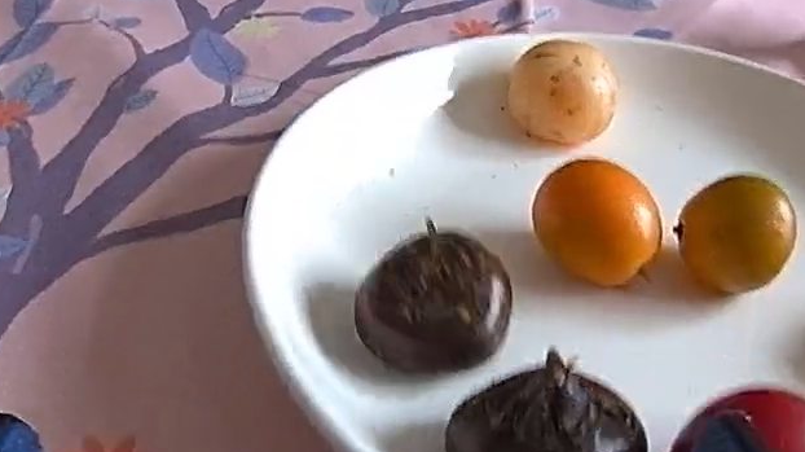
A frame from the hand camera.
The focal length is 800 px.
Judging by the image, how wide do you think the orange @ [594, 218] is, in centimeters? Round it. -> Around 4 centimeters, I'd say.
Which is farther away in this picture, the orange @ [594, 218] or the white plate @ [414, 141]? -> The white plate is the farther one.
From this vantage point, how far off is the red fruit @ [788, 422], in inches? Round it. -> Somewhere near 6 inches.
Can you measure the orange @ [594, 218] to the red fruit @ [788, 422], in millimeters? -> Straight line: 91 millimeters.
